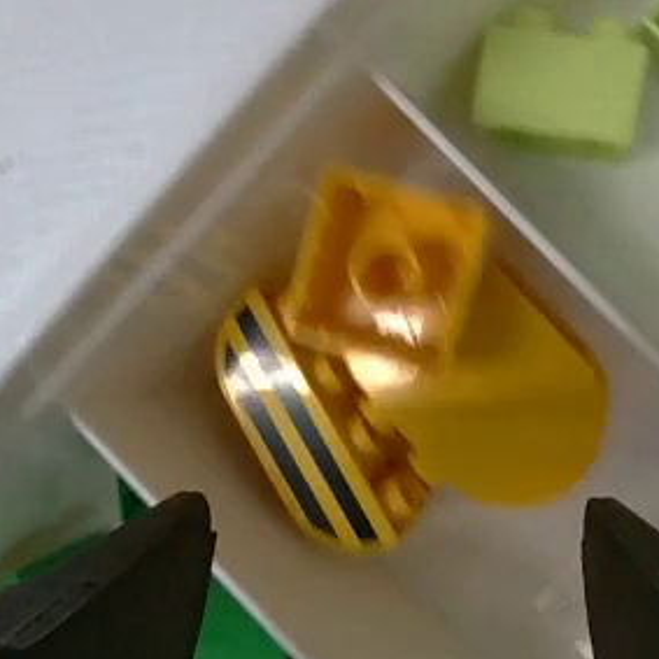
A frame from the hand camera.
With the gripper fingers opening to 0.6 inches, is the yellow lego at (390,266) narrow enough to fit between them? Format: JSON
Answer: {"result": false}
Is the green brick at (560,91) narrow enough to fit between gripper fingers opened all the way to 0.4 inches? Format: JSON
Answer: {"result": false}
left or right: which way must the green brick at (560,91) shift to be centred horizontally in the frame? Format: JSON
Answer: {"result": "left"}
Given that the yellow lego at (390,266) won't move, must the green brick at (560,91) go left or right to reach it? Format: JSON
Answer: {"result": "left"}
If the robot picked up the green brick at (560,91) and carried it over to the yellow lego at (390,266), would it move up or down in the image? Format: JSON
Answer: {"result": "down"}
